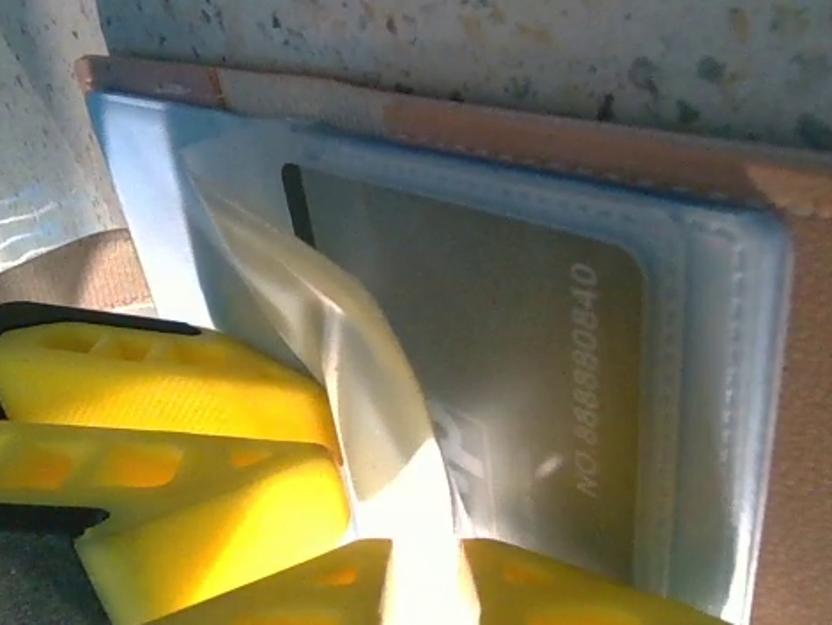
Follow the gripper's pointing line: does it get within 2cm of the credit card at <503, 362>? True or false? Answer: False.
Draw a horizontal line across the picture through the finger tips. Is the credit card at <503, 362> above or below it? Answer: Above.
